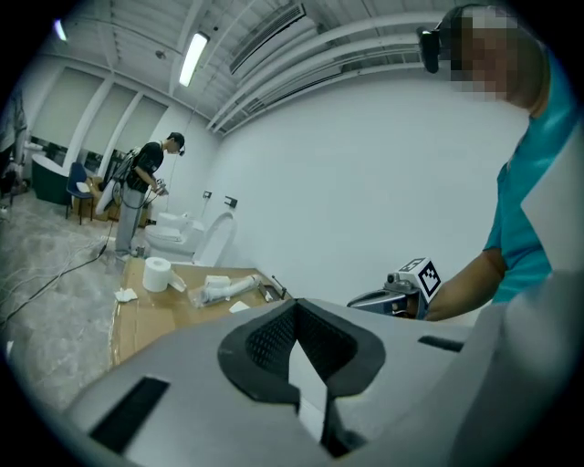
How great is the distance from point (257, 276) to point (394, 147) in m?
1.123

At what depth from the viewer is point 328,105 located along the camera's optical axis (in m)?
0.997

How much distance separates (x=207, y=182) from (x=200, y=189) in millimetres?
446

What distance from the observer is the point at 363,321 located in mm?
62

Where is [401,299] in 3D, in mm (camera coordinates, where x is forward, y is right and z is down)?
(187, 188, 117)

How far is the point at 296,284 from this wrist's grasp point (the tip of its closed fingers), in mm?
767

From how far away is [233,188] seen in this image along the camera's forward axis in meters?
1.694

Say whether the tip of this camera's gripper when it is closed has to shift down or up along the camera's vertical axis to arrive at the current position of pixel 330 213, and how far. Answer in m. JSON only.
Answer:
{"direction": "up", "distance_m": 0.159}

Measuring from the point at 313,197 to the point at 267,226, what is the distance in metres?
0.438

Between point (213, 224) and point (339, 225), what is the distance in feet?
3.321

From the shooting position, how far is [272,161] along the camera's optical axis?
1280 millimetres

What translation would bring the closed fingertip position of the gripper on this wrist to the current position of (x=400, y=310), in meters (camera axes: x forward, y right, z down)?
(0.076, 0.179, 0.085)

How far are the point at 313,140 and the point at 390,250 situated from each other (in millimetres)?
990

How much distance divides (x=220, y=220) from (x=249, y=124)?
2.077m

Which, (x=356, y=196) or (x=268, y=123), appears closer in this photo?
(x=356, y=196)

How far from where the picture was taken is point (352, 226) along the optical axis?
697 millimetres

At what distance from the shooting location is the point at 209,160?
9.335 ft

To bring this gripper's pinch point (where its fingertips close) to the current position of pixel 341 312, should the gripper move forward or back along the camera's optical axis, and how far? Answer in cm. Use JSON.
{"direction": "back", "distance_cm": 3.1}

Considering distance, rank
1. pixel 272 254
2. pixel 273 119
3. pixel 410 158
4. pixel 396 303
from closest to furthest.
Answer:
pixel 396 303 < pixel 410 158 < pixel 272 254 < pixel 273 119

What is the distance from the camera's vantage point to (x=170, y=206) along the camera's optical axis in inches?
99.20

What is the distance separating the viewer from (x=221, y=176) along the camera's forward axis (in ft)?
7.047

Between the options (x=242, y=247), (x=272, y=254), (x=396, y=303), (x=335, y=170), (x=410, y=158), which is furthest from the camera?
(x=242, y=247)

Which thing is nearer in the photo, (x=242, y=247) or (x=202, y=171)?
(x=242, y=247)

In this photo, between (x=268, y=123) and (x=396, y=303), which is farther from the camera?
(x=268, y=123)

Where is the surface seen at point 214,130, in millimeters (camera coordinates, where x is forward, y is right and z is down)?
(2578, -1849, -2396)

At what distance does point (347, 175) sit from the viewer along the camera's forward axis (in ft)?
2.540

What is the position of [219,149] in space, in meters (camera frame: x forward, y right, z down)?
(2.857, -1.805, -2.035)
